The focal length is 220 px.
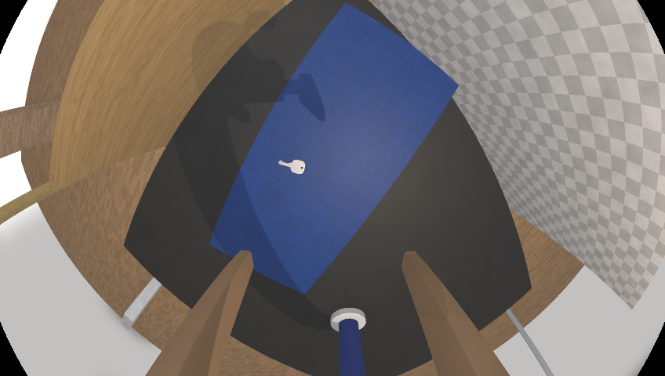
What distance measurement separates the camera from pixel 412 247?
0.44 meters

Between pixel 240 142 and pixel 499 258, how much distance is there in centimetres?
67.7

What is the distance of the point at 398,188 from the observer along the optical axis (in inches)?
15.46

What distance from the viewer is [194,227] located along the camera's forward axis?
417 mm

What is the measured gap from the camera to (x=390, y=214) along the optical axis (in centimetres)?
41.0

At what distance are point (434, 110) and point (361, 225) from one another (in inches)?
9.96

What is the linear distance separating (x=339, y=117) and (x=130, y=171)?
195.9 cm

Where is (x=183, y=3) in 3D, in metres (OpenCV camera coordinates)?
(-0.374, -0.462, 0.329)

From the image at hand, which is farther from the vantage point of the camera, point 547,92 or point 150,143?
point 150,143

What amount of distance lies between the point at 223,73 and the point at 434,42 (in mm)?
601

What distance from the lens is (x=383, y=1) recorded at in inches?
21.47

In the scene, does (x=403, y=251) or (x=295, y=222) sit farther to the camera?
(x=403, y=251)

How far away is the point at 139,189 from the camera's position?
1.37 m

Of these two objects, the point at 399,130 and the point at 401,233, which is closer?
the point at 399,130

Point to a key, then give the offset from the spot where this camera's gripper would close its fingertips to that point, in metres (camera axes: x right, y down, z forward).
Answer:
(295, 165), offset (-0.060, -0.079, 0.253)

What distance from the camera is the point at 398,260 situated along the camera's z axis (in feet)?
1.47

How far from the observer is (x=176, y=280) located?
47.3cm

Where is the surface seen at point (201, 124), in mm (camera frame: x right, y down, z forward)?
(-239, -116, 347)
